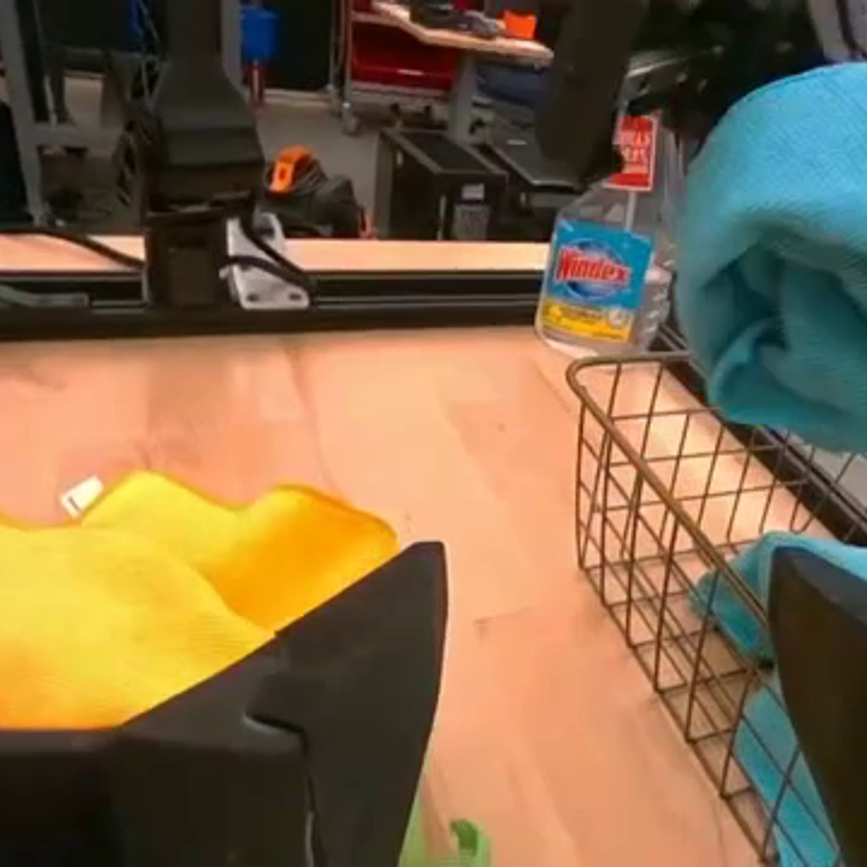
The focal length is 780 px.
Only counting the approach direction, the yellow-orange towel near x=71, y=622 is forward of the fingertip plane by 6.5 in.
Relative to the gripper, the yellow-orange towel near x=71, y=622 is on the left.
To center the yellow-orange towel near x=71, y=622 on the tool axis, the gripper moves 7.7 in to the left and 4.8 in down.
